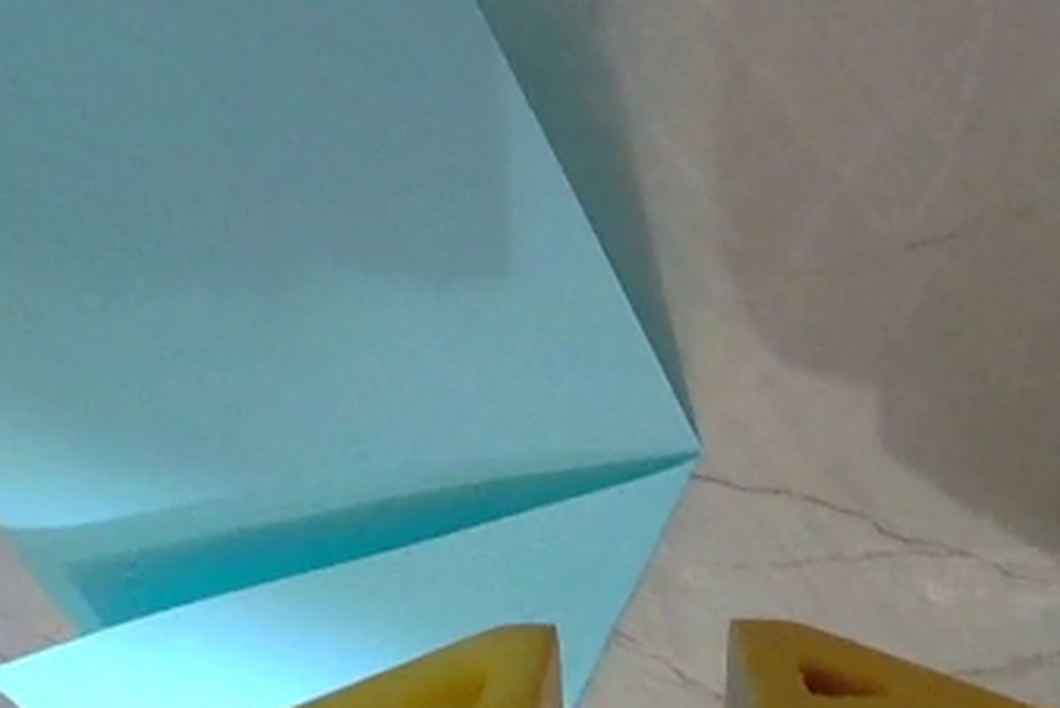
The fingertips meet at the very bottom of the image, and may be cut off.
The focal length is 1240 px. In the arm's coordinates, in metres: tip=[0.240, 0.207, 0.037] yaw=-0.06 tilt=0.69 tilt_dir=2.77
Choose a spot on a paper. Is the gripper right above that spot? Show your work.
Paper: at (218, 29)
Going straight down, the gripper lands at: (828, 539)
Error right in the image ≈ -0.068 m
Error up in the image ≈ 0.044 m
Image right, in the arm's axes = (cos(yaw), sin(yaw)) = (cos(-0.06), sin(-0.06)) = (0.998, -0.060)
Image up, in the arm's axes = (-sin(yaw), cos(yaw)) = (0.060, 0.998)
Move = error right × image right + error up × image up = -0.068 × (0.998, -0.060) + 0.044 × (0.060, 0.998) = (-0.065, 0.048) m
New position = tip + move = (0.240, 0.207) + (-0.065, 0.048) = (0.175, 0.255) m
Length of the move = √((-0.065)² + 0.048²) = 0.081 m
Lined up (within 0.02 m)? 0.081 ≥ 0.02, so no
